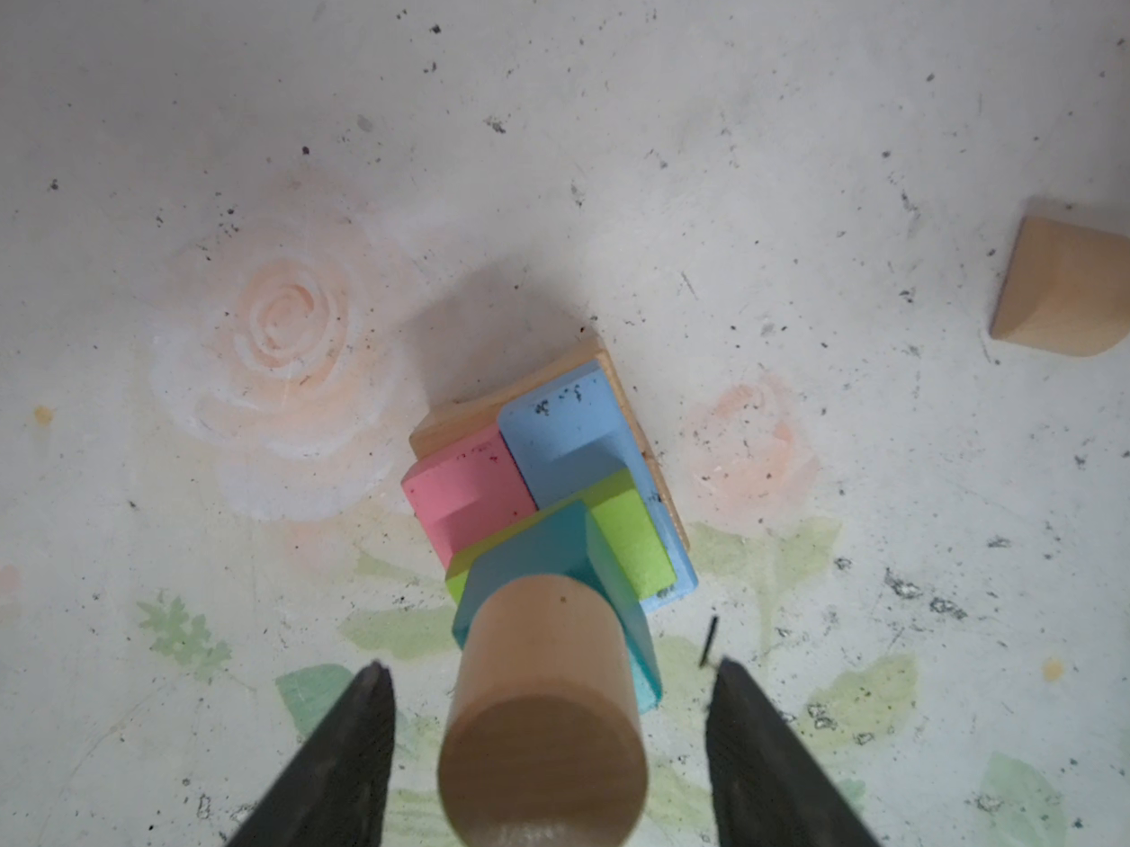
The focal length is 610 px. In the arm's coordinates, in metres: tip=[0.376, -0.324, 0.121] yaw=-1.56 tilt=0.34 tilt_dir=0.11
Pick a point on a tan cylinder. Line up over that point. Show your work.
Tan cylinder: pixel (542, 766)
Going straight down, the gripper lands at: (548, 709)
Offset right in the image ≈ -0.001 m
Offset up in the image ≈ 0.002 m
Image right, in the arm's axes = (cos(yaw), sin(yaw)) = (cos(-1.56), sin(-1.56)) = (0.011, -1.000)
Image up, in the arm's axes = (-sin(yaw), cos(yaw)) = (1.000, 0.011)
Move = offset right × image right + offset up × image up = -0.001 × (0.011, -1.000) + 0.002 × (1.000, 0.011) = (0.002, 0.001) m
Goal = tip + move = (0.376, -0.324) + (0.002, 0.001) = (0.378, -0.323) m
Length of the move = √(0.002² + 0.001²) = 0.002 m
Lined up before the move (within 0.02 m)? 0.002 < 0.02, so yes
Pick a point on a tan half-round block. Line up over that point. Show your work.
Tan half-round block: pixel (1075, 294)
Going straight down, the gripper lands at: (548, 709)
Offset right in the image ≈ 0.146 m
Offset up in the image ≈ 0.057 m
Image right, in the arm's axes = (cos(yaw), sin(yaw)) = (cos(-1.56), sin(-1.56)) = (0.011, -1.000)
Image up, in the arm's axes = (-sin(yaw), cos(yaw)) = (1.000, 0.011)
Move = offset right × image right + offset up × image up = 0.146 × (0.011, -1.000) + 0.057 × (1.000, 0.011) = (0.059, -0.145) m
Goal = tip + move = (0.376, -0.324) + (0.059, -0.145) = (0.435, -0.469) m
Length of the move = √(0.059² + (-0.145)²) = 0.157 m
Lined up before the move (within 0.02 m)? 0.157 ≥ 0.02, so no
